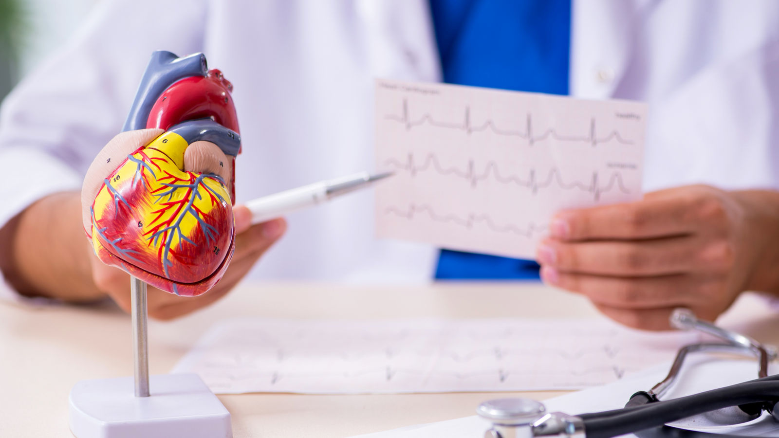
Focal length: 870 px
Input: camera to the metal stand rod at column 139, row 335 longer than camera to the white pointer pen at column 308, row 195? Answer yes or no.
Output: No.
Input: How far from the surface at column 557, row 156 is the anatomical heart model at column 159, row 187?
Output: 34.5 centimeters.
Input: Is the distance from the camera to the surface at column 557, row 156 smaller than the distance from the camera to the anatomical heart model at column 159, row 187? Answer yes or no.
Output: No.
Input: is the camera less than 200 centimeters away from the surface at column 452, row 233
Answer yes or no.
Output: Yes.
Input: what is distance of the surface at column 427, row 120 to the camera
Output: 69.7 centimeters.
